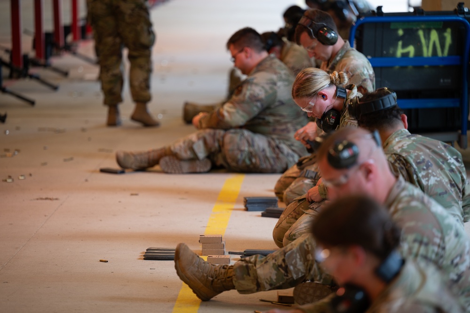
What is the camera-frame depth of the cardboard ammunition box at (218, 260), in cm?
834.4
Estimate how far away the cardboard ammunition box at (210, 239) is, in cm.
895.3
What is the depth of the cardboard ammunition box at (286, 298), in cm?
732.4
